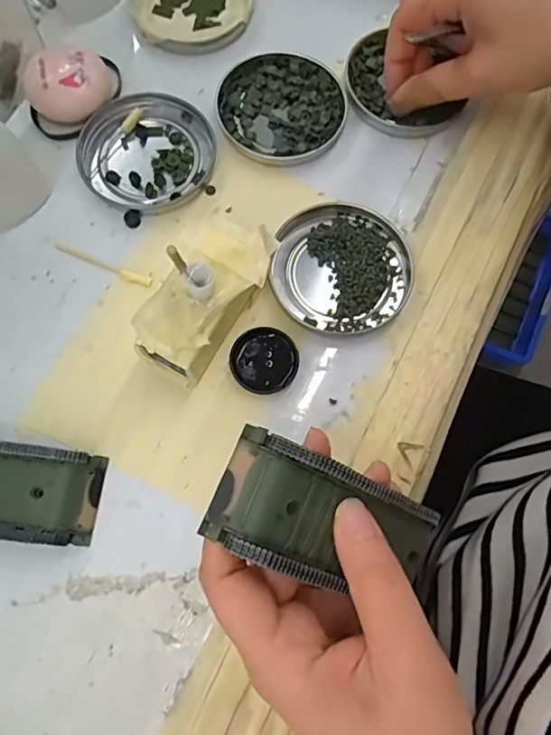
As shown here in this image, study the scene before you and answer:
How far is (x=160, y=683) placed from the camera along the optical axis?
0.232 m

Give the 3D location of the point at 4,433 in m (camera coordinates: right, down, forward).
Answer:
(-0.136, 0.033, 0.253)

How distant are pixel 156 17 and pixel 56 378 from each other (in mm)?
252

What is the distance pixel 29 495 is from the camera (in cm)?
23.8

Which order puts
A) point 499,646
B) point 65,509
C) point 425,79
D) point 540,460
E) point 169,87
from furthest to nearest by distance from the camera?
1. point 540,460
2. point 169,87
3. point 425,79
4. point 499,646
5. point 65,509

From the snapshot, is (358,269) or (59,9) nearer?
(358,269)

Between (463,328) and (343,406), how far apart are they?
0.082 m

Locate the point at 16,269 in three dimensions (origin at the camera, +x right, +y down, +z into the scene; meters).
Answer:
(-0.146, -0.055, 0.286)

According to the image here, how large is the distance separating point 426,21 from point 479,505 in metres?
0.308

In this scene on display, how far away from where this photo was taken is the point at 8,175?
10.52 inches

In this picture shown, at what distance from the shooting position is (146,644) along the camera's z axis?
23.5 cm

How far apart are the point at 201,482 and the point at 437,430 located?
0.126 meters

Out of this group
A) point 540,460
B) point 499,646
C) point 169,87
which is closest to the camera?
point 499,646

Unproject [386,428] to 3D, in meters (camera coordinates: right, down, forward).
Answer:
(0.058, 0.032, 0.266)

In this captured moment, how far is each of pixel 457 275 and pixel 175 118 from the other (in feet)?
0.644

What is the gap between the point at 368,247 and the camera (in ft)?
0.942

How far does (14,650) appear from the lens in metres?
0.232

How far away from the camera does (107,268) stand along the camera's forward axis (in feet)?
0.935

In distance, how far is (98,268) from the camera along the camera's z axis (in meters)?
0.285

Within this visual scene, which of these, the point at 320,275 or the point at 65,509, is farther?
the point at 320,275

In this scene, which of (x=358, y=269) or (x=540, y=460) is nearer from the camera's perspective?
(x=358, y=269)

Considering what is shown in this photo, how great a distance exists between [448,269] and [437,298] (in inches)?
0.77

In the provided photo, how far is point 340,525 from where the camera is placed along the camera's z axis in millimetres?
188
